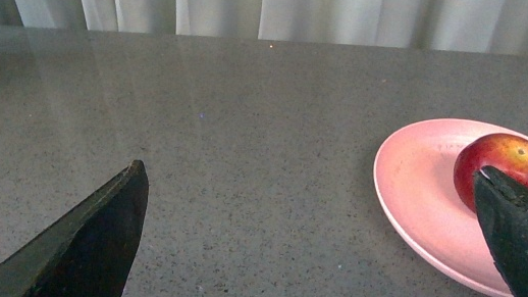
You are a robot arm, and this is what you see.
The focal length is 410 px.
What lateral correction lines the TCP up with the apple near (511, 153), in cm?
20.9cm to the right
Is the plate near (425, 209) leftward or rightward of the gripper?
right
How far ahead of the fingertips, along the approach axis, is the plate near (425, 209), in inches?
8.3in
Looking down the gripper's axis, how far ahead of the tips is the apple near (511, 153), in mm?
210mm
